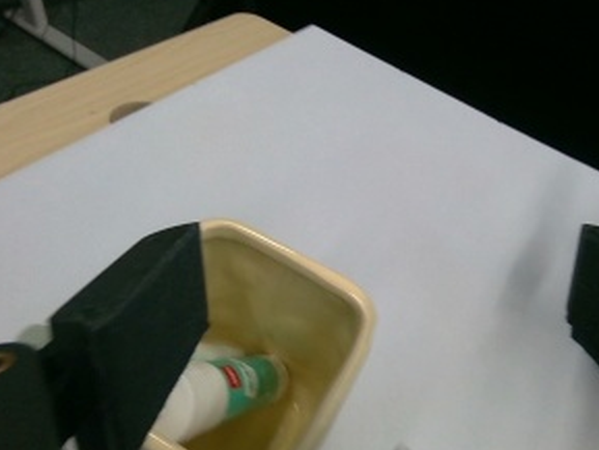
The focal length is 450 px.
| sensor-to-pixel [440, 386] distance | 26.7 centimetres |
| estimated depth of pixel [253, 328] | 22.8 centimetres |
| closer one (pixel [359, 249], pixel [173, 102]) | Pixel [359, 249] |
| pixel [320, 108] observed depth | 43.1 centimetres |
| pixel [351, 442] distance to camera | 24.1 centimetres |
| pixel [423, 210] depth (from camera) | 36.2 centimetres |
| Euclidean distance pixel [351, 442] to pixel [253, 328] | 8.3 centimetres |
